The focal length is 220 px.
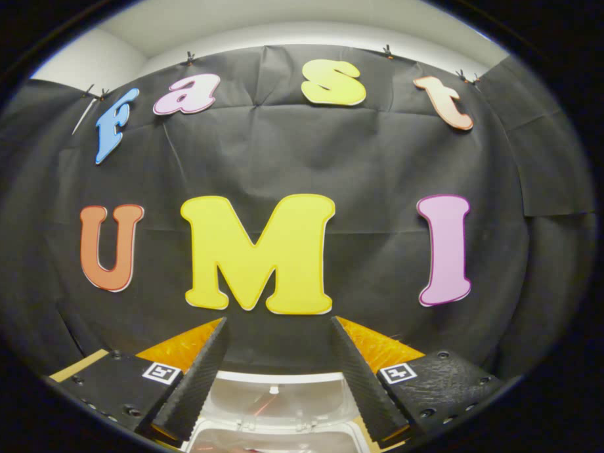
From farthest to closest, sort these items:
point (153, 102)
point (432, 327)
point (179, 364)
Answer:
point (153, 102), point (432, 327), point (179, 364)

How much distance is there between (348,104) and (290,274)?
531 millimetres

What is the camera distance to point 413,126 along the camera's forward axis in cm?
46.6

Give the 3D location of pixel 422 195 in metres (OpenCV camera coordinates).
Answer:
(0.297, -0.086, 0.447)

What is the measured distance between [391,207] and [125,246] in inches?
27.76

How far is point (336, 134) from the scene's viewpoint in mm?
477

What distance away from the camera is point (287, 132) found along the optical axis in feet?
1.57

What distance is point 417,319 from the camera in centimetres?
41.5

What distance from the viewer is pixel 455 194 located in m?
0.43

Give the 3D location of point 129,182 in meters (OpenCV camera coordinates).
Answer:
(-0.502, -0.154, 0.448)

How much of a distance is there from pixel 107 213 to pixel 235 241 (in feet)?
1.49

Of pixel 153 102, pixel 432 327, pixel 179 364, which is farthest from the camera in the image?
pixel 153 102

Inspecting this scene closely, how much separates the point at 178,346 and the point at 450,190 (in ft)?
1.99

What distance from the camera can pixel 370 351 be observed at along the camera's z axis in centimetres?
9.2

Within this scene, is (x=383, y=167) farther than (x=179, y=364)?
Yes

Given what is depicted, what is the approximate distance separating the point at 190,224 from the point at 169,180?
156 mm

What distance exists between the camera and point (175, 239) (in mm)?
440

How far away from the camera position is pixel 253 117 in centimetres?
48.0

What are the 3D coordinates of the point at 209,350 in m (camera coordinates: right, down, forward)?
(-0.051, 0.082, 0.092)

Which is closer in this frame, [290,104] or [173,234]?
[173,234]

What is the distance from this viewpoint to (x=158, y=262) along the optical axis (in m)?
0.43

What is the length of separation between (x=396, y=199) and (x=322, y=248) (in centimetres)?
22.0
